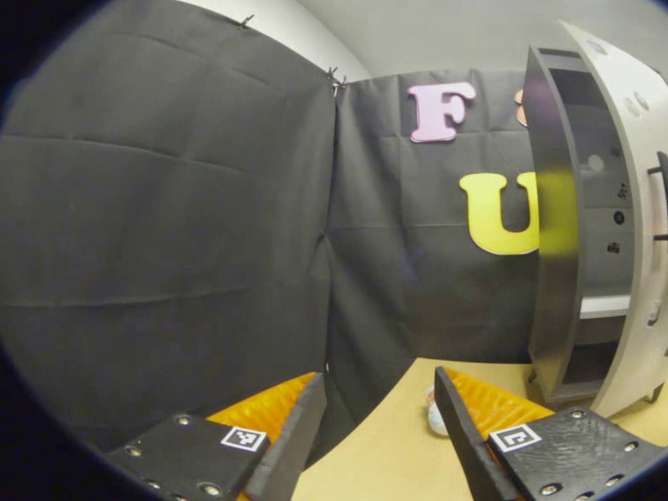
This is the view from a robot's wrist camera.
Prompt: Depth reading at the shelf near (x=604, y=305)? Tell me briefly.
Response: The shelf near (x=604, y=305) sits about 31.7 cm away.

Prompt: Between the cabinet near (x=555, y=268) and the spot at (x=503, y=357), which is further from where the shot was taken? Tell me briefly.
Response: The spot at (x=503, y=357) is farther.

Prompt: Of the two, the spot at (x=397, y=189) and the spot at (x=440, y=64), which is closest to the camera? Tell me briefly.
Response: That would be the spot at (x=397, y=189).

Prompt: Tell me the distance from the viewpoint to the spot at (x=378, y=312). Tell me briefly.
Response: It's roughly 103.9 cm from the lens.

Prompt: Tell me the distance from the camera to the spot at (x=286, y=379). Tell me briefly.
Response: Roughly 88.9 cm from the viewpoint.

Prompt: Given the spot at (x=334, y=130) and the spot at (x=177, y=273), return the one farther from the camera. Tell me briefly.
Response: The farther one is the spot at (x=334, y=130).

